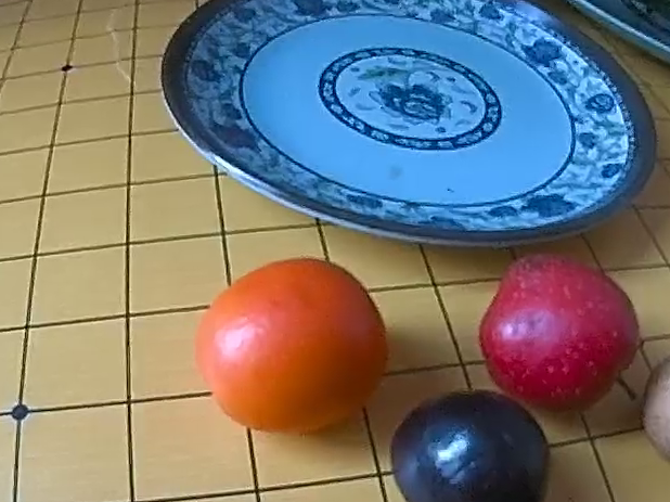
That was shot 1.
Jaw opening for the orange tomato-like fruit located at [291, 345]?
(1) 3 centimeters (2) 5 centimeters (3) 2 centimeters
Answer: 1
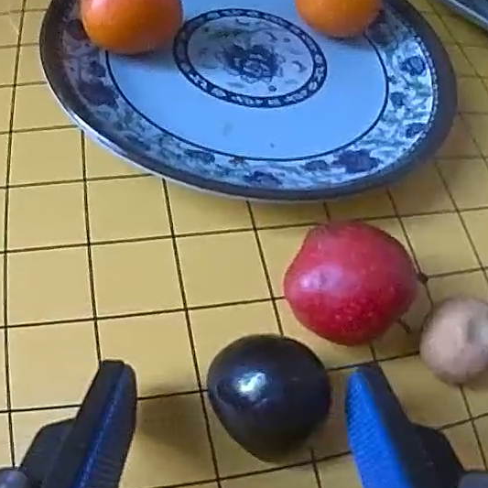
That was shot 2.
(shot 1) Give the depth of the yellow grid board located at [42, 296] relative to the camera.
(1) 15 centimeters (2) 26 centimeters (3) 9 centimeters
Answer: 1
